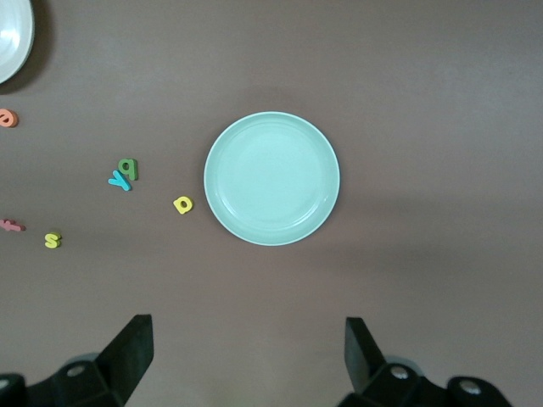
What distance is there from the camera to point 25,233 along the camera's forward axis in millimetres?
530

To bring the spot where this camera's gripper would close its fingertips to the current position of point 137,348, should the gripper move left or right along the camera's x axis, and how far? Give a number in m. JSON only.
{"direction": "left", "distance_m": 0.045}

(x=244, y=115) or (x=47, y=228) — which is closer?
(x=244, y=115)

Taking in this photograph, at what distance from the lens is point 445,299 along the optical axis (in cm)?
55.1

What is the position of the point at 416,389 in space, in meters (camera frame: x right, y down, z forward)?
(0.043, 0.056, 0.098)

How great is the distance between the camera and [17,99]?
48.1 cm

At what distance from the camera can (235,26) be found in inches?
17.93

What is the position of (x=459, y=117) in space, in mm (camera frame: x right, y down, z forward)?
(275, -129, 482)

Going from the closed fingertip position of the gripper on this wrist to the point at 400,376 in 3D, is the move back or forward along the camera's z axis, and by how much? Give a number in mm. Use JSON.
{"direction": "back", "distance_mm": 62}

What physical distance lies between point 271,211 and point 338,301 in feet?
0.64

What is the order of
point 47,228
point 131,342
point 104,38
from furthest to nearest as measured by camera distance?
point 47,228, point 104,38, point 131,342

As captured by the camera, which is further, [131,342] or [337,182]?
[337,182]

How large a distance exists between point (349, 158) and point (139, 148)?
31.9 centimetres

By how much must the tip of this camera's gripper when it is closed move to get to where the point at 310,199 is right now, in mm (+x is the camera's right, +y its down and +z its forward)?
(67, -68, 342)

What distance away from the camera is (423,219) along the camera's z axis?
51.8 cm

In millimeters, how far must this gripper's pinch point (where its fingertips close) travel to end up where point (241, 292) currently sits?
399

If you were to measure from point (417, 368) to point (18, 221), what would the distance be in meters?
0.72

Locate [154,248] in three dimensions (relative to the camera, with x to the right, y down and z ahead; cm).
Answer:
(-19.4, 7.1, 53.5)

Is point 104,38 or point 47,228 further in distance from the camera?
point 47,228

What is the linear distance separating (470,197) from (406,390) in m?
0.50

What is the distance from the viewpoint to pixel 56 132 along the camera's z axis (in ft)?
1.61

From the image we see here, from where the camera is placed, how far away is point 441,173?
1.645 feet

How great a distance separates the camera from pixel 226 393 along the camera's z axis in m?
0.60

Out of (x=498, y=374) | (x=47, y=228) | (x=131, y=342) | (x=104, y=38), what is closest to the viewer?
(x=131, y=342)

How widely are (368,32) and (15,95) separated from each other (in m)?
0.52

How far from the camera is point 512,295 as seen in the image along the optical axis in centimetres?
54.7

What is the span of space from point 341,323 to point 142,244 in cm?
35.9
